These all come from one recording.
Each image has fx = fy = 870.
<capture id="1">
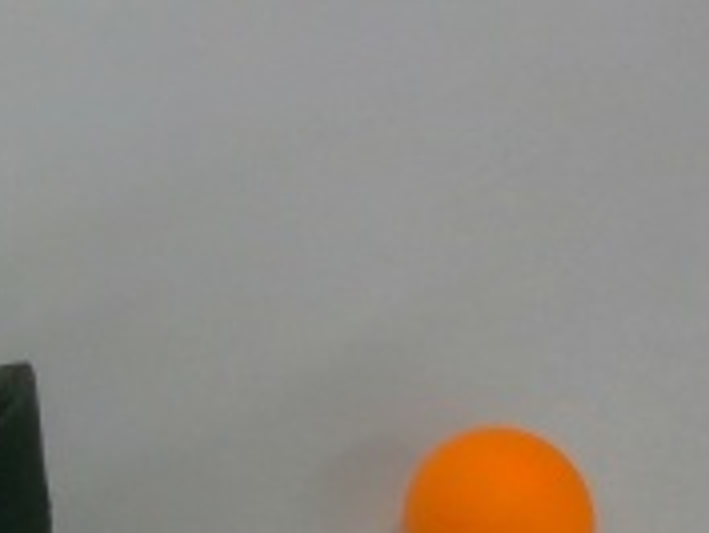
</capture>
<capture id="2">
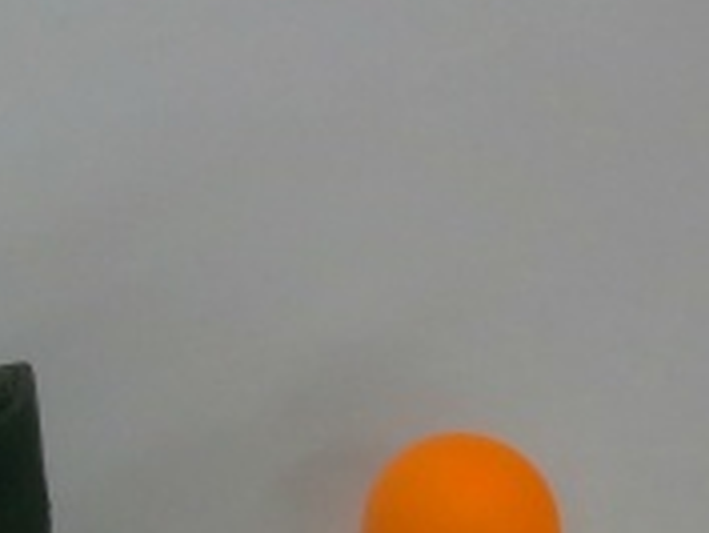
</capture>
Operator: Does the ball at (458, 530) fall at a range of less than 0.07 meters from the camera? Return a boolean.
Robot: false
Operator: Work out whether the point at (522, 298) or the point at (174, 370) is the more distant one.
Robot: point at (522, 298)
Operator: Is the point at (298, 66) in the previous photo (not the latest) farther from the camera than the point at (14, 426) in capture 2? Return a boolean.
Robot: true
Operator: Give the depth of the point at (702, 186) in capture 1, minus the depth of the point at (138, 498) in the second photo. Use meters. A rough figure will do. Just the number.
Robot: 0.11
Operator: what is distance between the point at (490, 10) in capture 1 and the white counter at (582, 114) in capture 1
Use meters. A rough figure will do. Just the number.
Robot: 0.06
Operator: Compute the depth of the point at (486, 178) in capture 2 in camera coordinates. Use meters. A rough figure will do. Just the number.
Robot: 0.27
